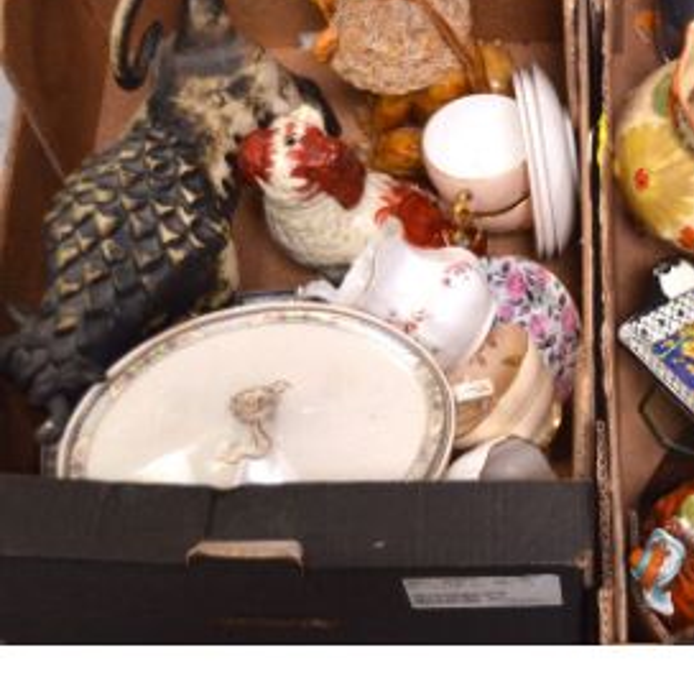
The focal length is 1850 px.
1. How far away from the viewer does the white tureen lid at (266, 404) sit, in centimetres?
127.6 centimetres
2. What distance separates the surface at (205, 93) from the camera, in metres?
1.440 metres
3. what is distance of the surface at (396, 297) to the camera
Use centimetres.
135.6 centimetres
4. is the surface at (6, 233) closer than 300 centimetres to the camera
Yes
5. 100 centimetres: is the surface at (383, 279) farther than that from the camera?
Yes
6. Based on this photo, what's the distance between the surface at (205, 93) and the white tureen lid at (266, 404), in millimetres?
289 millimetres
